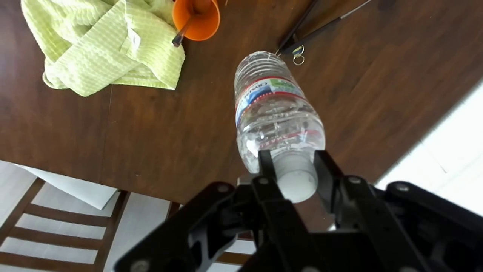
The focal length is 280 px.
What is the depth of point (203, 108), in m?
0.64
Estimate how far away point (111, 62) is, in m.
0.53
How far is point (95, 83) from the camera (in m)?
0.56
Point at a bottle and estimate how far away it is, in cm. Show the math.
Position in the image: (275, 101)
Edge pixels: (239, 152), (311, 105)
Apparent size = sqrt((311 - 239)^2 + (152 - 105)^2) = 86 px
Real size ≈ 6.2 cm
Depth = focal length * real size / apparent size = 280 * 6.2 / 86 = 20.2 cm
